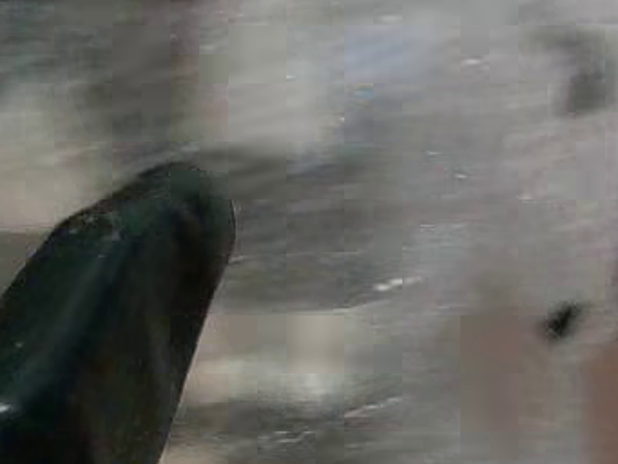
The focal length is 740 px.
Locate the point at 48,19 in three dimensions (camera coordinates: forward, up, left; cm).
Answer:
(16.2, 4.5, 5.5)

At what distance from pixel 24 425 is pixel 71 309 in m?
0.011

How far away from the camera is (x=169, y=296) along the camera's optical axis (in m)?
0.084

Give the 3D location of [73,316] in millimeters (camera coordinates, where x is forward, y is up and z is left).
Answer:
(69, -7, 20)

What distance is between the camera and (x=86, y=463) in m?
0.068

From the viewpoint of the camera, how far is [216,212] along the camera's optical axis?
99 millimetres

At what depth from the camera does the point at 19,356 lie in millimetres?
65

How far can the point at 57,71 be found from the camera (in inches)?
6.70

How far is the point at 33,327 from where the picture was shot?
0.221 feet

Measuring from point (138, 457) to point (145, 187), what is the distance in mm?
30

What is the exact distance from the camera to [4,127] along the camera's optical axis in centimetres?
18.2

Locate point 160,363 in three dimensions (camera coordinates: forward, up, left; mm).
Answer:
(82, -14, 15)

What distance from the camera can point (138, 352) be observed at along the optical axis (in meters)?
0.076

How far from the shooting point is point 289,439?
8.82 inches

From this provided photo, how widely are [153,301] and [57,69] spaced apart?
10.8 cm
